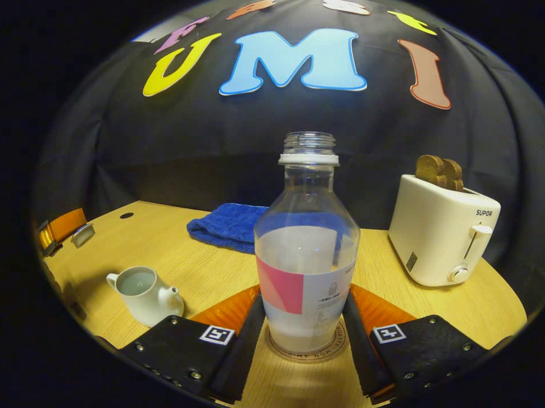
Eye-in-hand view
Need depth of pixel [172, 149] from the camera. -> 44.7 cm
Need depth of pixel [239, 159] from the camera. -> 40.5 cm
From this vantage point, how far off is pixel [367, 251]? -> 29.2 cm
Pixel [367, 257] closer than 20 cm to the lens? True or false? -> False
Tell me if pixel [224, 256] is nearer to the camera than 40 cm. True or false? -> True
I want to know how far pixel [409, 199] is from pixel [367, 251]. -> 13.7 cm
